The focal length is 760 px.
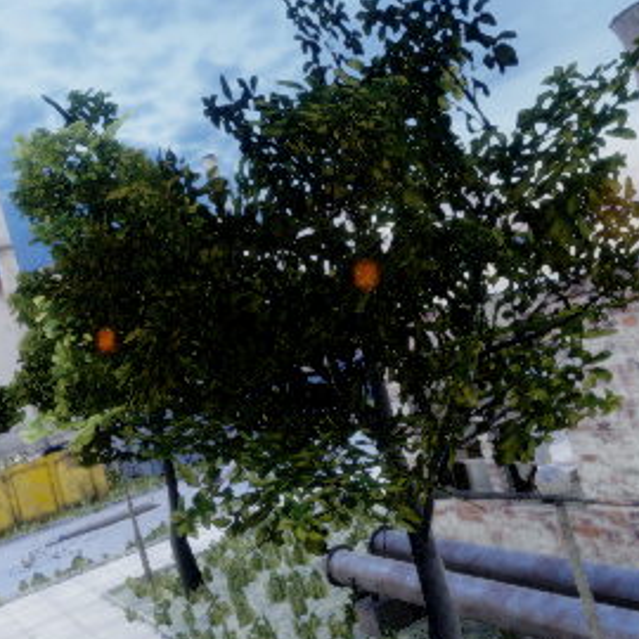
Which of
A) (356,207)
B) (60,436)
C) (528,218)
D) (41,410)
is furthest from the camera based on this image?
(60,436)

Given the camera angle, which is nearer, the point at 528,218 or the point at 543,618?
the point at 528,218

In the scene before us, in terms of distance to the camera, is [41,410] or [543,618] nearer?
[543,618]

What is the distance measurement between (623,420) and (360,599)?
5215 millimetres

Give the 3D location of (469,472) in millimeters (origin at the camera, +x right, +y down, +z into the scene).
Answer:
(3170, 3389, 17465)

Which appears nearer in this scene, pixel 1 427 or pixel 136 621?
pixel 136 621

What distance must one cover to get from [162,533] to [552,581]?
14.9 m

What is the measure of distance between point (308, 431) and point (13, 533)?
26.9m

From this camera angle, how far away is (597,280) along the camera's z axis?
9236mm

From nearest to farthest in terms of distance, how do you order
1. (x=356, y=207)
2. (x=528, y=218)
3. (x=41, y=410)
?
(x=528, y=218), (x=356, y=207), (x=41, y=410)

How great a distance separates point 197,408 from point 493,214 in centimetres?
315

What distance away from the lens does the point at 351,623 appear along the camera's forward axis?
527 inches

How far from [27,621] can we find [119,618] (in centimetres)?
313

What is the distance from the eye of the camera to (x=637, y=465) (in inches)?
484

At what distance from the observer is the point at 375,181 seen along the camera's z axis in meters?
9.57

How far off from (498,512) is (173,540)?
7042mm

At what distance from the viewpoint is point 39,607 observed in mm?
18951

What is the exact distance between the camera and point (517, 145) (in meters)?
6.42

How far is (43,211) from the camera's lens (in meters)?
17.2

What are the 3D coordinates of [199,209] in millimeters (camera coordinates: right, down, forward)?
(-885, -783, 5320)

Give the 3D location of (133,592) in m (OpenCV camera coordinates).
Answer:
(-4.55, 6.55, 17.72)

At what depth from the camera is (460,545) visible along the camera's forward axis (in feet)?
41.4

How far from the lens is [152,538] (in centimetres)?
2295
